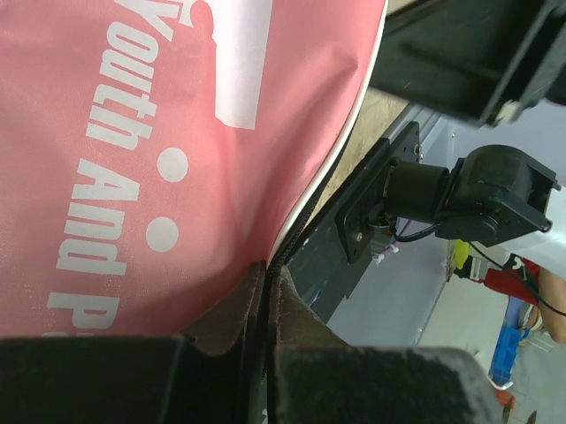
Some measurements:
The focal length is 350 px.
Query: Going by depth from the camera, is the spot at column 5, row 206 the nearer one relative to the spot at column 260, row 193?
A. No B. Yes
Result: B
Query: 4.1 cm — is the spot at column 26, row 19 closer than that to the camera?
A. Yes B. No
Result: B
Query: Give me the depth of the spot at column 83, row 133.
A. 10.3 cm B. 6.5 cm
Result: A
